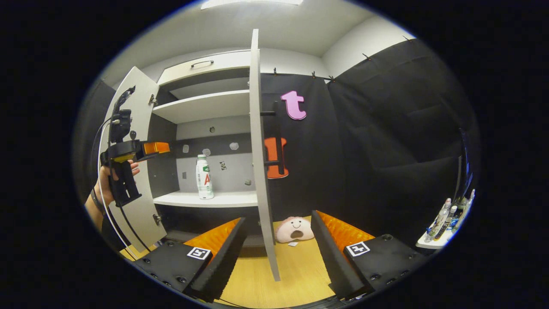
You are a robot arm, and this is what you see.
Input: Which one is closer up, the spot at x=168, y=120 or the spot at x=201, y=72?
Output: spot at x=201, y=72
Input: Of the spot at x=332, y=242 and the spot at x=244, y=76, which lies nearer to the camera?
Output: spot at x=332, y=242
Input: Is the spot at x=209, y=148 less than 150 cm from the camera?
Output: Yes.
